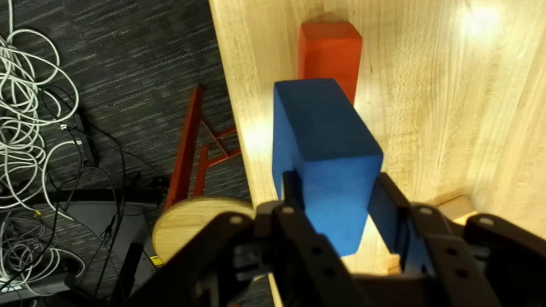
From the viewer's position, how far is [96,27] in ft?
3.856

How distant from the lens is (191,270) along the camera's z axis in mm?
92

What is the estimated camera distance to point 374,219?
0.536 ft

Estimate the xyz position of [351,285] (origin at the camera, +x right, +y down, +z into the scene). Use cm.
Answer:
(1.8, 3.1, 7.9)

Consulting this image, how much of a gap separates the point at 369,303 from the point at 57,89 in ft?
4.915

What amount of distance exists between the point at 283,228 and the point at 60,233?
6.732 feet

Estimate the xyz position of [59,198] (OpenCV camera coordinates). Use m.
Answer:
(-0.908, 0.193, 1.458)

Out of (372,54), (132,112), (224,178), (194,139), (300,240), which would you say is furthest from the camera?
(224,178)

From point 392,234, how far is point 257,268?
0.058m

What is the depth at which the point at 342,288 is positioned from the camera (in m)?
0.078

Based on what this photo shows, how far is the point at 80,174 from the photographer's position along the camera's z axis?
4.902 ft

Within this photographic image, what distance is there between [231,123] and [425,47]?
123.3 cm

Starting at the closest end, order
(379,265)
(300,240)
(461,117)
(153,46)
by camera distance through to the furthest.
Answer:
1. (300,240)
2. (461,117)
3. (379,265)
4. (153,46)

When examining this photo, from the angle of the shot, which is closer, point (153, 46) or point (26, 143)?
point (153, 46)

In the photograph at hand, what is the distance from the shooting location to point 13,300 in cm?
186.5

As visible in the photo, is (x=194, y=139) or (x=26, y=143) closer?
(x=194, y=139)

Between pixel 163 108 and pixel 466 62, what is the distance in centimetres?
127.1

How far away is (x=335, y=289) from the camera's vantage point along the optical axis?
0.258 ft

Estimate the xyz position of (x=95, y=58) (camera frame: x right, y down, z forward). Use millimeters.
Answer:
(-639, -340, 1238)

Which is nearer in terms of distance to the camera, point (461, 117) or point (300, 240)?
point (300, 240)

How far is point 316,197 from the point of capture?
15.6cm

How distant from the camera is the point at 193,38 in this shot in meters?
1.220

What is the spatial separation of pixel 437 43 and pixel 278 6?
0.395 ft
